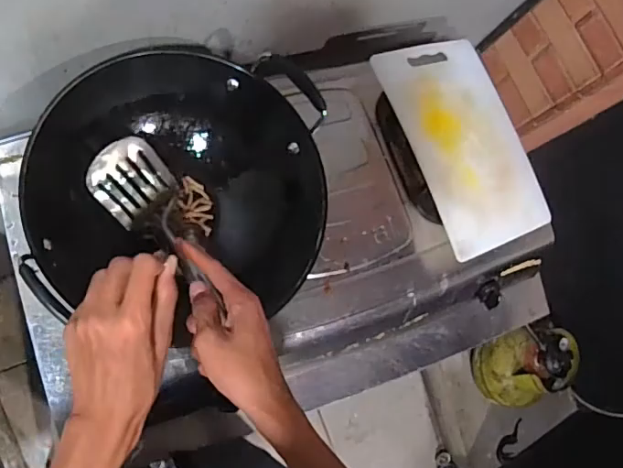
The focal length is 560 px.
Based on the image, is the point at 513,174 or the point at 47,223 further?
the point at 513,174

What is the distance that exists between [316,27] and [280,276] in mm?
390

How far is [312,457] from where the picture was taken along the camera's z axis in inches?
15.28

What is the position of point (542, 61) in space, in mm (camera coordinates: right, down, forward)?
(468, -337, 1009)

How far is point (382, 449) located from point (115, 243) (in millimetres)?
1253

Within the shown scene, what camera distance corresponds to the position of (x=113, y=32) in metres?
0.569

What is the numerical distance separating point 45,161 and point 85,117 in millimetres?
64

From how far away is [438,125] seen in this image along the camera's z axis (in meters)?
0.742

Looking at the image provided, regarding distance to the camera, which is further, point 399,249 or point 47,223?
point 399,249

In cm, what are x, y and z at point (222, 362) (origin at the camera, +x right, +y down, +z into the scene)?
(-6.5, 9.6, 40.9)

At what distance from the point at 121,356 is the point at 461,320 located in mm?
610

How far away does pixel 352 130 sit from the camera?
2.489 feet

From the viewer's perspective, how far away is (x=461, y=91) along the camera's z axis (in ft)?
2.524

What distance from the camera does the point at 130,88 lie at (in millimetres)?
559

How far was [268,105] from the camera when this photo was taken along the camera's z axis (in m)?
0.614

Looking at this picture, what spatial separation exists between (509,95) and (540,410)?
1.055 metres

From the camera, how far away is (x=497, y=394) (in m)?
1.493

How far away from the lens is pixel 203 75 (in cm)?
59.7

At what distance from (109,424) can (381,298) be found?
1.413ft

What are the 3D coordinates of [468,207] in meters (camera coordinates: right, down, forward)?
(0.211, -0.038, 0.734)
